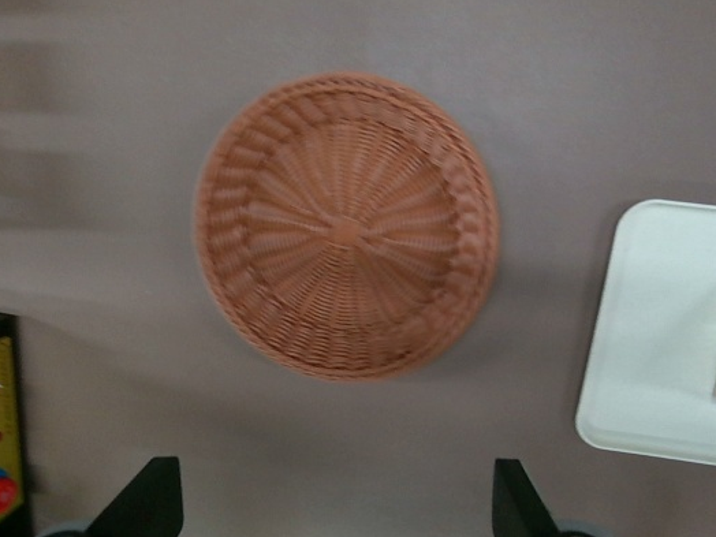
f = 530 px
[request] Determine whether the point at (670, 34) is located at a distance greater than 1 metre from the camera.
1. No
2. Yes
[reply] 1.
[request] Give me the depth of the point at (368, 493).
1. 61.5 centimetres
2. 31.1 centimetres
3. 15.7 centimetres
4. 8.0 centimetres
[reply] 1.
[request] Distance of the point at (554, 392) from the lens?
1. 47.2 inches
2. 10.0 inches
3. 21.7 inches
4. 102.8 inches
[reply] 3.
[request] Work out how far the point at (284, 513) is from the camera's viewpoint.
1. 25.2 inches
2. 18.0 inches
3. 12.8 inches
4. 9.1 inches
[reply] 1.
